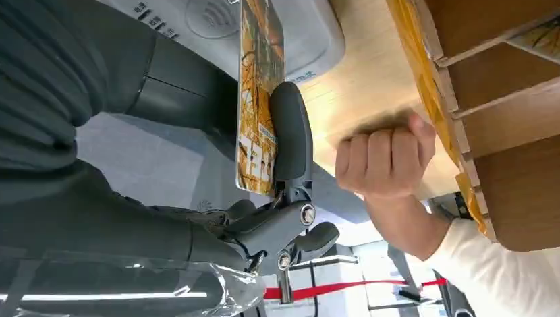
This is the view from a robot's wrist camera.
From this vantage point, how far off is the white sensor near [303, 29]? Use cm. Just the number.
15.2

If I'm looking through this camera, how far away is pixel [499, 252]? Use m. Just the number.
0.504

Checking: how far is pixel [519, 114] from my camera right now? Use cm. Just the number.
17.4

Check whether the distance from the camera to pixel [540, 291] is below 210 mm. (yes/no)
No

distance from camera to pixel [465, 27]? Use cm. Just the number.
10.6

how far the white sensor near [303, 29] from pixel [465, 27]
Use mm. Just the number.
75

